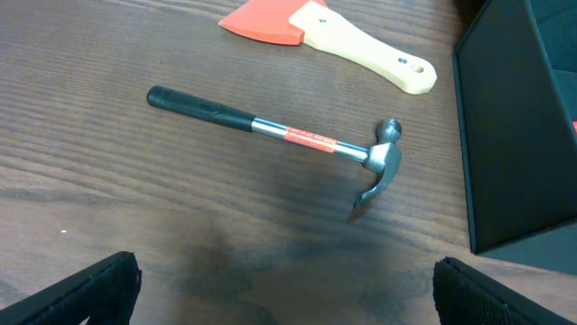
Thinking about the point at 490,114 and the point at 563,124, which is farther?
the point at 490,114

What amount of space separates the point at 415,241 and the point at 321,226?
5.8 cm

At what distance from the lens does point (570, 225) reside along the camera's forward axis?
12.6 centimetres

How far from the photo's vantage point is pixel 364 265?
6.92 inches

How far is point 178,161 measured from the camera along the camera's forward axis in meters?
0.204

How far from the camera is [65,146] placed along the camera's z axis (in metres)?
0.207

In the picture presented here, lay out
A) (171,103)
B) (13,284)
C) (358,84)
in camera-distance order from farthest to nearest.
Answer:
1. (358,84)
2. (171,103)
3. (13,284)

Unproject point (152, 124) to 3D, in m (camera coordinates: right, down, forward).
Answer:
(-0.098, -0.028, 0.218)

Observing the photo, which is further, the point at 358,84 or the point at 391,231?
the point at 358,84

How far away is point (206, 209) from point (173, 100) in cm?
8.5

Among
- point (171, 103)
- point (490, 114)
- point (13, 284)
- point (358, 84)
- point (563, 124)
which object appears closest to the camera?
point (563, 124)

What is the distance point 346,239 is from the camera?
18.3 centimetres

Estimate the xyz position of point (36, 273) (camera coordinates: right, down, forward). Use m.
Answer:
(-0.141, 0.062, 0.167)

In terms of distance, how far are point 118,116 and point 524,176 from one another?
0.841ft

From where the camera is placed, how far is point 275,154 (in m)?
0.210

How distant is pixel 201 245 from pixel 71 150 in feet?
0.380

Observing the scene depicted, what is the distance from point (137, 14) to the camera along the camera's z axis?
0.275 meters

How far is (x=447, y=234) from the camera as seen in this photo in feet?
0.613

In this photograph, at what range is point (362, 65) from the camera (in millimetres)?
255

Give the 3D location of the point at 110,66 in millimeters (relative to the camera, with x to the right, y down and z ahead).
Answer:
(-143, -78, 244)

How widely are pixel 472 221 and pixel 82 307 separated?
0.204 metres

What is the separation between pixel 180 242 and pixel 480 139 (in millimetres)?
203
